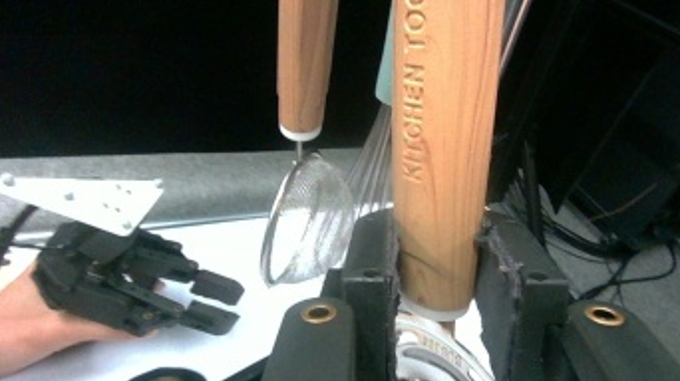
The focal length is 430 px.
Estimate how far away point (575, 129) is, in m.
1.393
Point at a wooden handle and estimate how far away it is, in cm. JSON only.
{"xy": [448, 20], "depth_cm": 8.1}
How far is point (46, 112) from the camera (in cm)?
74.8
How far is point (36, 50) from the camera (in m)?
0.692
